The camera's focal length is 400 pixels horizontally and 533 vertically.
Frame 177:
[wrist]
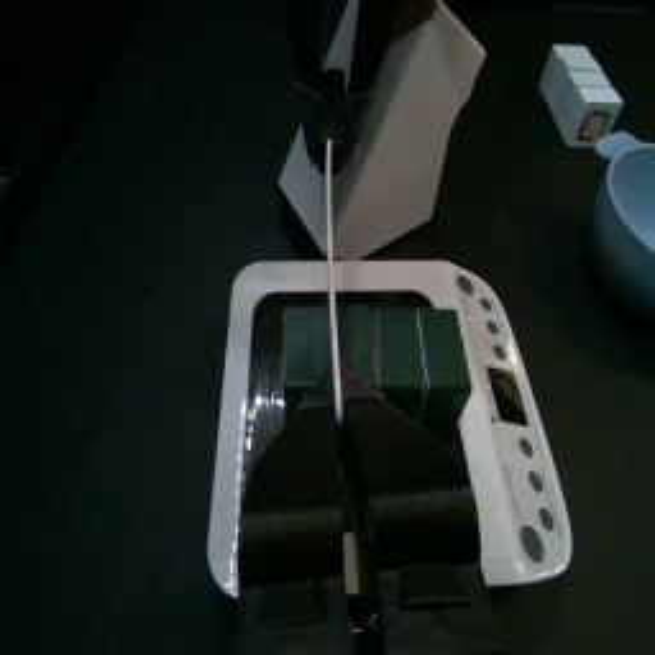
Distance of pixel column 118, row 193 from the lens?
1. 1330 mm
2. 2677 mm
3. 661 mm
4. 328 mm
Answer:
4
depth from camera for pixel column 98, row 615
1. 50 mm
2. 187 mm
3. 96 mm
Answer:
2
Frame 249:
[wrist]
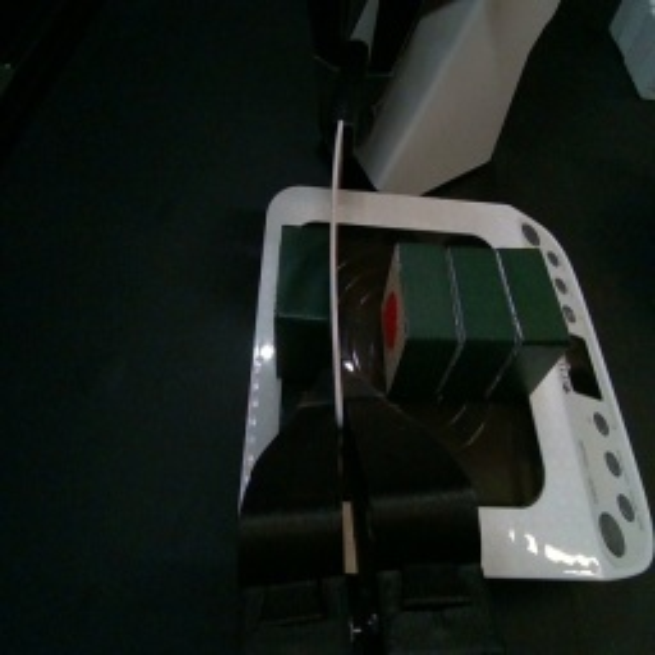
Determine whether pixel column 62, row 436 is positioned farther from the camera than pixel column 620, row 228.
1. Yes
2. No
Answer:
2
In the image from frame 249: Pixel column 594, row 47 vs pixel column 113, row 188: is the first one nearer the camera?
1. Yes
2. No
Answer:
2
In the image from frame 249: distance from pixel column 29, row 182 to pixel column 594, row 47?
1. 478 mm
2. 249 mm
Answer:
1
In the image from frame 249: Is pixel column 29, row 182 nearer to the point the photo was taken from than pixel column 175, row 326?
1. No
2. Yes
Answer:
1
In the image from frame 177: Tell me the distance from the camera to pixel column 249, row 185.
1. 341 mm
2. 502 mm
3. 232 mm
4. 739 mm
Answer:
1
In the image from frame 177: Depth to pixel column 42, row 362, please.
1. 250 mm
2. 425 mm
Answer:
1
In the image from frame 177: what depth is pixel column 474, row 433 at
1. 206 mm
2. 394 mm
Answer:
1
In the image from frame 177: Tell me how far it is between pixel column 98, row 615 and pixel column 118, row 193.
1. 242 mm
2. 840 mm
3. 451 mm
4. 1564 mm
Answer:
1
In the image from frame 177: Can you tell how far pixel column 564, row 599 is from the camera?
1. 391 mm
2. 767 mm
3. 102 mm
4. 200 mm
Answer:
4
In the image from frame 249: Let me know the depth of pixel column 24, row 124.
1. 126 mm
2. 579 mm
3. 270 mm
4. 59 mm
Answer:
3
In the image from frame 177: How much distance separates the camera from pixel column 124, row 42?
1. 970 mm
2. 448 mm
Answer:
2
